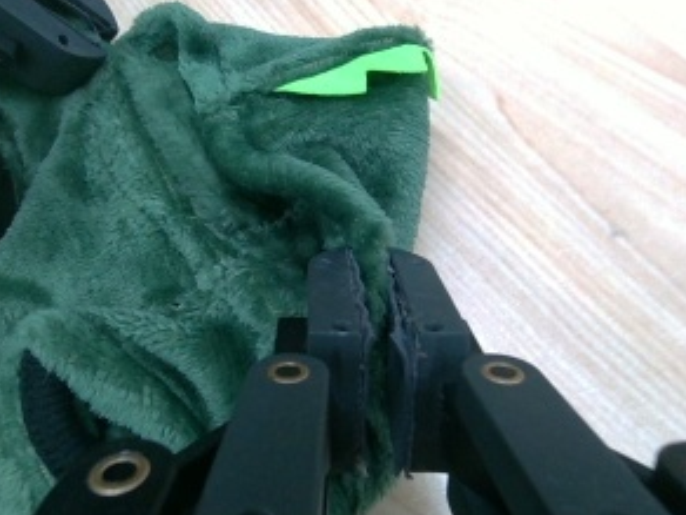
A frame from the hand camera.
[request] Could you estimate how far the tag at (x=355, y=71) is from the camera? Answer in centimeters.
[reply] Roughly 12.0 cm
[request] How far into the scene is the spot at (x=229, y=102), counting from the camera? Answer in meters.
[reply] Roughly 0.123 m
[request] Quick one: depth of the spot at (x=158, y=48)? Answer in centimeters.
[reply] Roughly 13.8 cm
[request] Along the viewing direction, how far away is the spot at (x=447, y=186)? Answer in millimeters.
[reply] Roughly 160 mm
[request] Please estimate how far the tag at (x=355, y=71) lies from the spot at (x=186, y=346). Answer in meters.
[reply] Roughly 0.073 m
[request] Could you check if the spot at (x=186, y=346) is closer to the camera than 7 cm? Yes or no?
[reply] No
